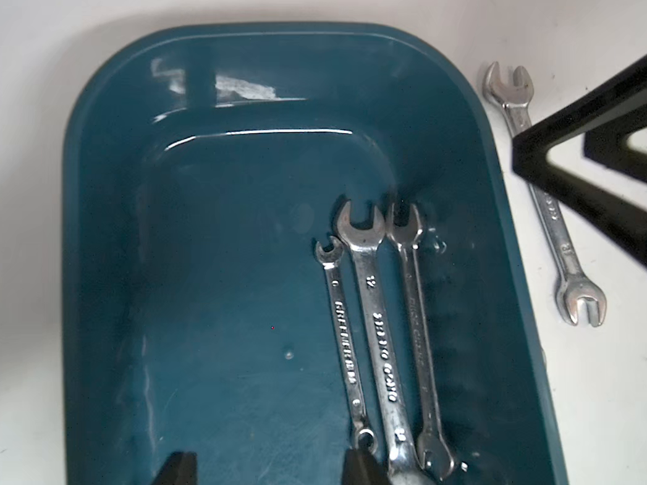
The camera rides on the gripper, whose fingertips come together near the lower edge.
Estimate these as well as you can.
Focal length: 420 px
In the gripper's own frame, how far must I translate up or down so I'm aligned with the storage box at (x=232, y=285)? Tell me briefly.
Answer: Move 2.6 cm down.
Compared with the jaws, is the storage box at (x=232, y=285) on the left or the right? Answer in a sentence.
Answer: In the photo, the storage box at (x=232, y=285) is found to the left of the gripper.
